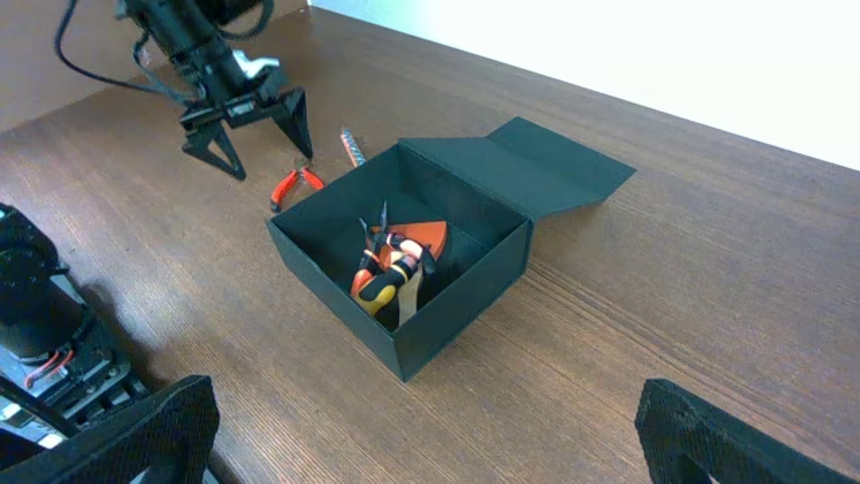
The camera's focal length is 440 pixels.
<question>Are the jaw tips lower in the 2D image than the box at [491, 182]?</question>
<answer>yes</answer>
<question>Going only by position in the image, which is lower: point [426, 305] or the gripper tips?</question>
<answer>the gripper tips</answer>
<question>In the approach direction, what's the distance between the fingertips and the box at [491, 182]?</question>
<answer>38.8cm</answer>
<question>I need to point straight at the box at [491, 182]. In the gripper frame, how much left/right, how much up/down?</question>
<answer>right 6.8cm, down 6.9cm</answer>
